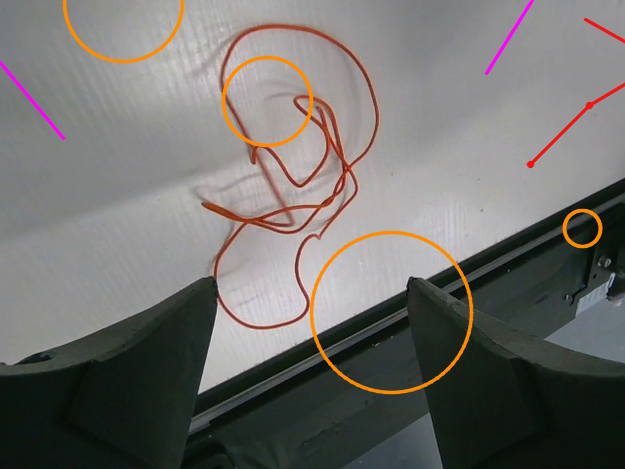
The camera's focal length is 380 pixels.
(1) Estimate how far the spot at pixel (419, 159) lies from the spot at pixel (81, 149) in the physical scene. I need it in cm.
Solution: 19.6 centimeters
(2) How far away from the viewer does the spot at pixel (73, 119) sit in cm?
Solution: 16.3 centimeters
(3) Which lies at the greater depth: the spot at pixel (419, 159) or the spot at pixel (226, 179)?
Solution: the spot at pixel (419, 159)
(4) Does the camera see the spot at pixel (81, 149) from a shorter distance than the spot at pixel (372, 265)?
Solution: yes
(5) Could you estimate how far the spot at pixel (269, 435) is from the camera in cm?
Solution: 29.5 centimeters
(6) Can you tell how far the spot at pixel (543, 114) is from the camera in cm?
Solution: 29.5 centimeters
